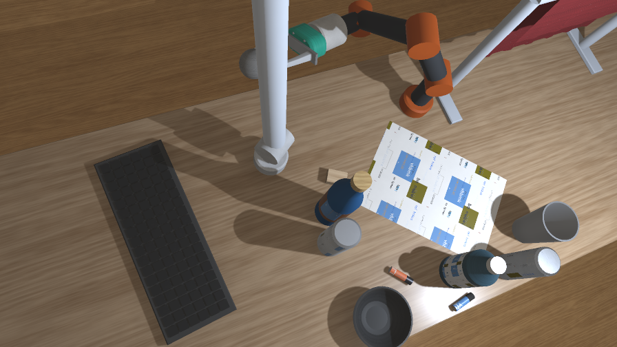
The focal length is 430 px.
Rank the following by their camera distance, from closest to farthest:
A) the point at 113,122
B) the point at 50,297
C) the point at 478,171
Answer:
1. the point at 50,297
2. the point at 478,171
3. the point at 113,122

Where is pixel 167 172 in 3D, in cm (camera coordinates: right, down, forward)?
(-26.9, -0.2, 82.7)

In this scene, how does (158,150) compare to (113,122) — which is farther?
(113,122)

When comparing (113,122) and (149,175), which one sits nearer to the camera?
(149,175)

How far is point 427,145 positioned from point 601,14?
42.3 centimetres

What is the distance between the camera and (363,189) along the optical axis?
0.658 meters

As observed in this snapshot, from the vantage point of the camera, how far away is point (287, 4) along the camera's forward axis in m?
0.465

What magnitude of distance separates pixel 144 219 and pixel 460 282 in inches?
23.77

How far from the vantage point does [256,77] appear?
81.0 centimetres

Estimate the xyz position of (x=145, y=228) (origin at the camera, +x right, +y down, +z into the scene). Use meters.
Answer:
(-0.298, 0.100, 0.790)

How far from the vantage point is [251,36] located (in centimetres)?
184.5

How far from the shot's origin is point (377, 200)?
90.5cm

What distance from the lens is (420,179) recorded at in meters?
0.937

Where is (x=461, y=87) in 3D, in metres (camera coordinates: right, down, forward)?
(0.362, -0.204, 1.026)

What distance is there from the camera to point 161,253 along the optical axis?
782 mm

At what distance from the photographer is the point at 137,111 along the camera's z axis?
5.446 ft

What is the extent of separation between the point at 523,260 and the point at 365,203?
31.5 centimetres

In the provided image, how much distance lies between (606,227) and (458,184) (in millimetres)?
365

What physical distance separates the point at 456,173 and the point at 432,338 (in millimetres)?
906

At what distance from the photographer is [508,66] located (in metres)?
1.070

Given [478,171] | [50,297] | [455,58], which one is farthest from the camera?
[455,58]

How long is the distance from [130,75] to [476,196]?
4.514 feet

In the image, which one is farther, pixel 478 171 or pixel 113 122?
pixel 113 122
